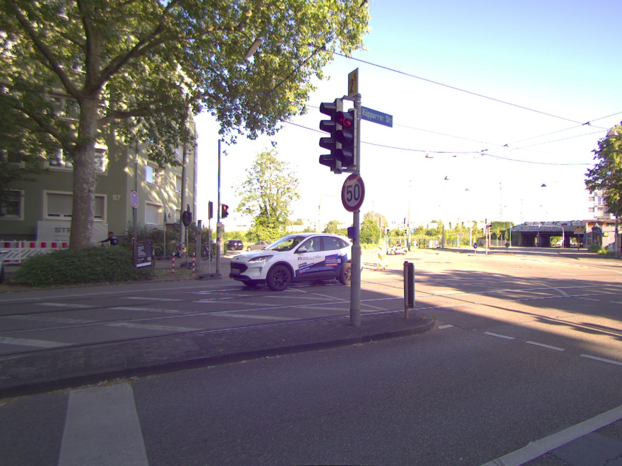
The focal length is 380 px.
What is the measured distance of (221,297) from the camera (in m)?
9.05

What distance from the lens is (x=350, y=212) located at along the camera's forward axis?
602 cm

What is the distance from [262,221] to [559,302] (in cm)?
5416

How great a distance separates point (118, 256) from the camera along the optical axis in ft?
46.2

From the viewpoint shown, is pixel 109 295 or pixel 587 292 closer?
pixel 109 295

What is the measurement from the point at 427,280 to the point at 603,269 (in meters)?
12.0

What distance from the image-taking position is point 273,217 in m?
60.6

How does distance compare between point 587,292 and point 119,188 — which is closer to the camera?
point 587,292

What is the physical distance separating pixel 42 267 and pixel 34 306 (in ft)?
18.3

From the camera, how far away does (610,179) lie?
36480 mm

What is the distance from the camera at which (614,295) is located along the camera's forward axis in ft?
31.8

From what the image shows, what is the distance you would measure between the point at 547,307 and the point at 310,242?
21.6 ft

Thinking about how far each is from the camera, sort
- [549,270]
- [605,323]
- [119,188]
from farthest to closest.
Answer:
1. [119,188]
2. [549,270]
3. [605,323]

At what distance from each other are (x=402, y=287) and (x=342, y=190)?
1928 mm

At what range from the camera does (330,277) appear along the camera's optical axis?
1388 cm

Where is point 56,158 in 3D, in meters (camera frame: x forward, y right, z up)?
(27.73, -17.60, 4.98)

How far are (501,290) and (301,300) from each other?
5850 millimetres

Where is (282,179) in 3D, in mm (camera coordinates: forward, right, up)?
(62267, -4561, 8224)

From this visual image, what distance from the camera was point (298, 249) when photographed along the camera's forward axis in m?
11.5

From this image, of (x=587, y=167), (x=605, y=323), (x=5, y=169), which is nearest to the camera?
(x=605, y=323)

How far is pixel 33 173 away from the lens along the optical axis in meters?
23.1

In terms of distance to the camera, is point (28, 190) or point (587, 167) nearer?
point (28, 190)

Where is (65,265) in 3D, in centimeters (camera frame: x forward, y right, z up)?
(1298, -798, -102)
